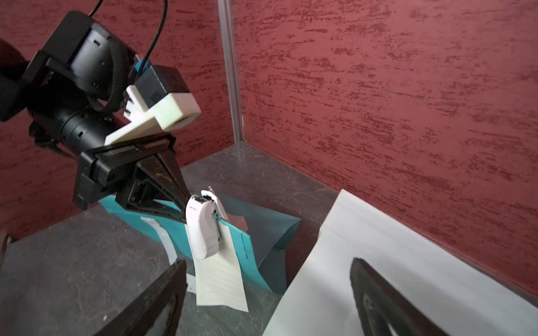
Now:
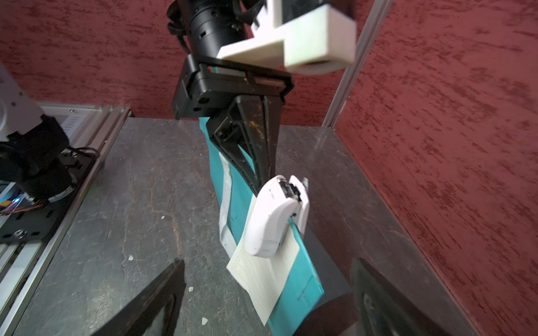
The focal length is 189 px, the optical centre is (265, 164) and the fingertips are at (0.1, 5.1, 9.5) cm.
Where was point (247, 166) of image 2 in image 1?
[169, 208]
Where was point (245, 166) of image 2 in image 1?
[168, 209]
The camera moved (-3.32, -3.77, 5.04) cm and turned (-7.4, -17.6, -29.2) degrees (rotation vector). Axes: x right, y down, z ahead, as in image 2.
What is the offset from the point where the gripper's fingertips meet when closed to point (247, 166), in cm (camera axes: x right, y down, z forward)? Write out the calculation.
In image 1: (169, 208)
Lens distortion: small, but non-square pixels can throw off triangulation
Depth by eye ≈ 17.2 cm
Right of the camera = (x − centre x) × depth / focal length = (247 − 265) × 17.2 / 189 = -1.6 cm
Down from the camera = (y − centre y) × depth / focal length = (166 − 164) × 17.2 / 189 = 0.2 cm
Offset = (right, down, depth) − fingertips = (-1.6, 0.2, 17.2) − (0.1, 5.1, 9.5) = (-1.7, -4.9, 7.7) cm
Would closing now pinch that exact spot? no
